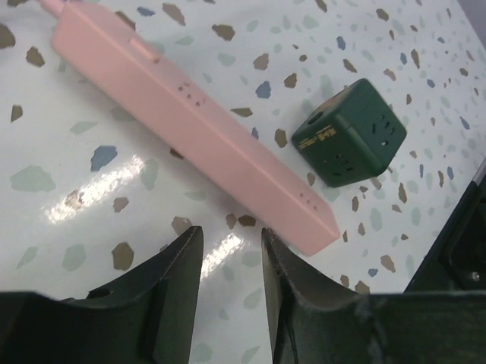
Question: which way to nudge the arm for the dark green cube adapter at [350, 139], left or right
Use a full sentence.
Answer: The dark green cube adapter at [350, 139] lies to the gripper's right.

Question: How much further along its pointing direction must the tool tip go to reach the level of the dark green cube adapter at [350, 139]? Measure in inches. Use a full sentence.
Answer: Depth-wise, along the approach, the dark green cube adapter at [350, 139] lies in front of the fingers by 3.0 in.

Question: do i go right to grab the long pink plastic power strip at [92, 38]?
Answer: No

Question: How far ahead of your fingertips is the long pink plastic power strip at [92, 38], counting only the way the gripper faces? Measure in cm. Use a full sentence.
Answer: The gripper's remaining advance to be level with the long pink plastic power strip at [92, 38] is 7.5 cm.

